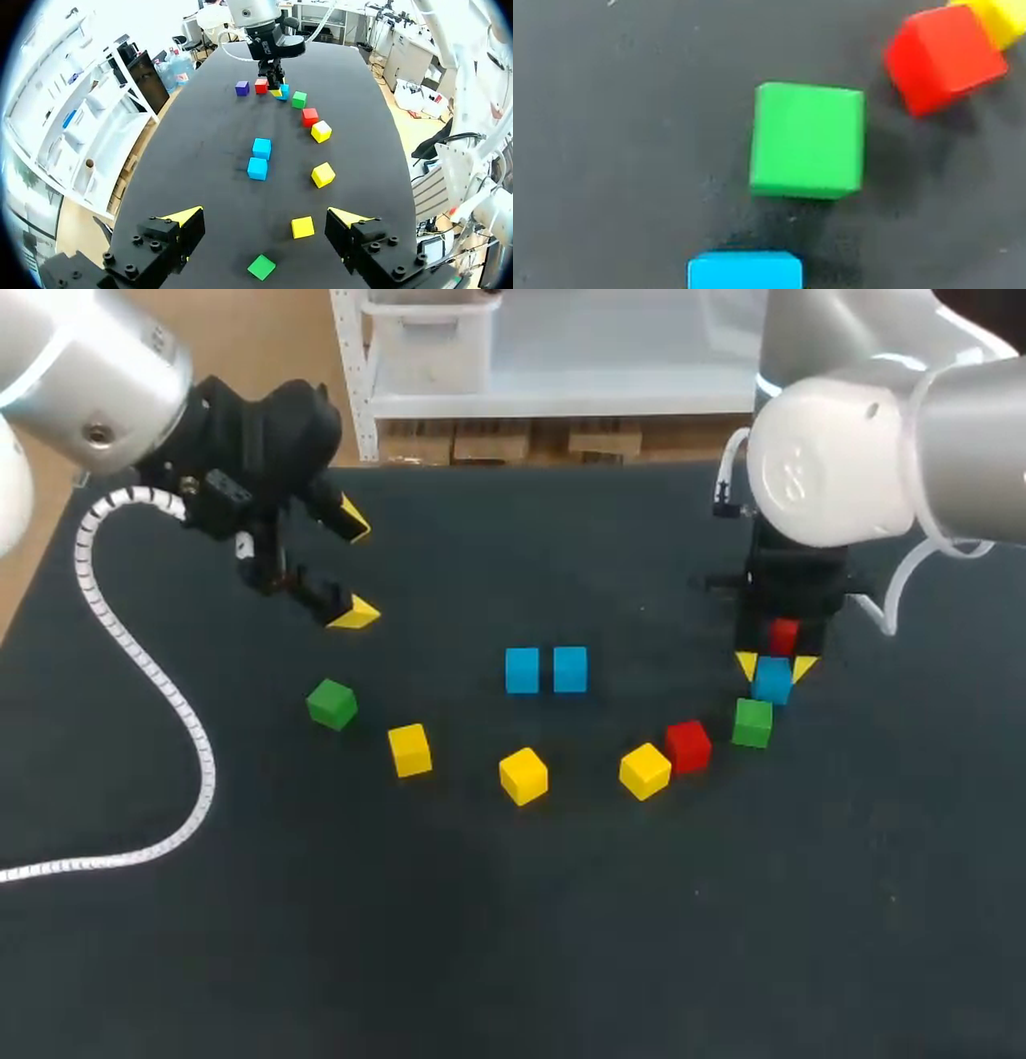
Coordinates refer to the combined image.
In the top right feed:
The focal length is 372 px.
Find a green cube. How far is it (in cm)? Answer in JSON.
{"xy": [808, 139], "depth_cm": 10.0}
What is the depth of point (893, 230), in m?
0.125
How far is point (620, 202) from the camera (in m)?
0.127
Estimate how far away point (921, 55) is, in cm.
11.2
